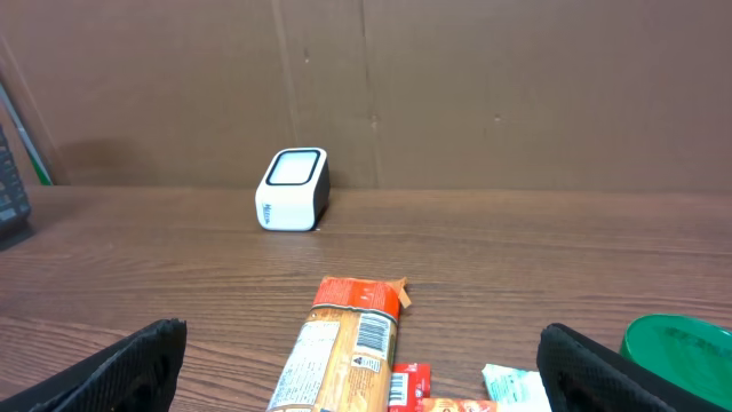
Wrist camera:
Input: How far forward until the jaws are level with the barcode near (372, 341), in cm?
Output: 15.6
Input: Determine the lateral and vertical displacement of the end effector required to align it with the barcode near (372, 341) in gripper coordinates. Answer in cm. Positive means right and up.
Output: (0.7, -15.5)
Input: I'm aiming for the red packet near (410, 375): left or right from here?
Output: right
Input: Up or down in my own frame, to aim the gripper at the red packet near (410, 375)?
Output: down
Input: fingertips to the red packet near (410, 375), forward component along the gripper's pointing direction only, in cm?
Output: 13.8
